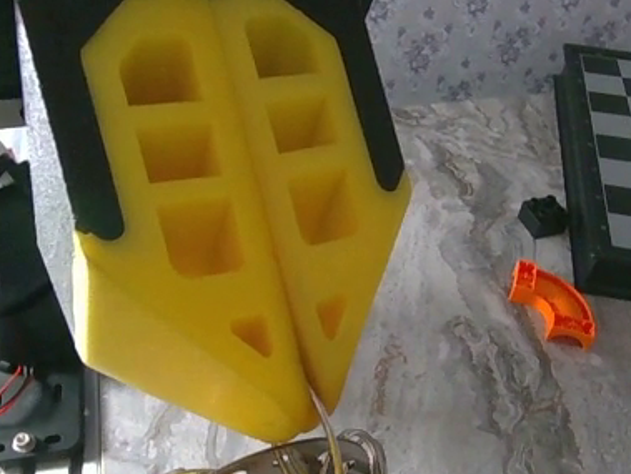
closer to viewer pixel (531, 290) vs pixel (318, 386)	pixel (318, 386)
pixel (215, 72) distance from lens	9 cm
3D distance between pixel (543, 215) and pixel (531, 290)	9 cm
